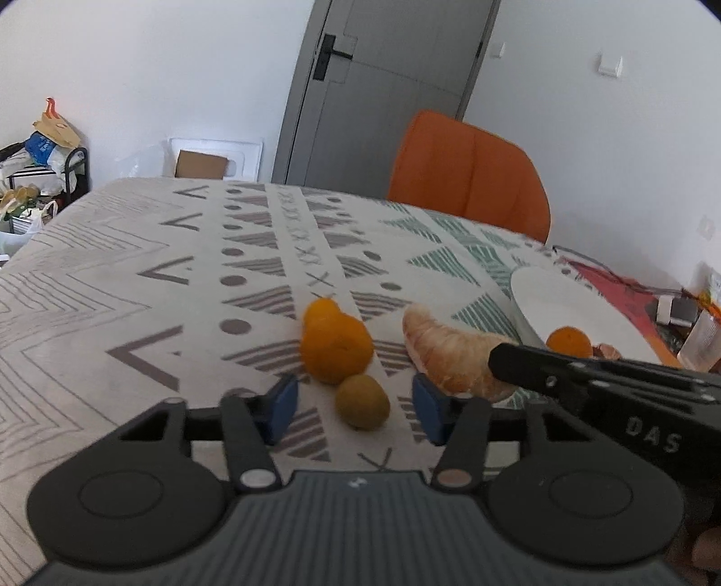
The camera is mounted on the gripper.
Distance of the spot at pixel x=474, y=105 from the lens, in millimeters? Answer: The depth is 1418 mm.
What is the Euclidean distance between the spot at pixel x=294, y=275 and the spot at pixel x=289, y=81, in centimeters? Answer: roughly 142.2 cm
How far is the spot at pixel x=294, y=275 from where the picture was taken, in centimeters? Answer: Approximately 24.7 cm.
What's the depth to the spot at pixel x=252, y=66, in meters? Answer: 1.164 m.
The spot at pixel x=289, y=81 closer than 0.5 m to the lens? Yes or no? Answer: No
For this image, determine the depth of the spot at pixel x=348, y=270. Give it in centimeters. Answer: Close to 27.2 cm.
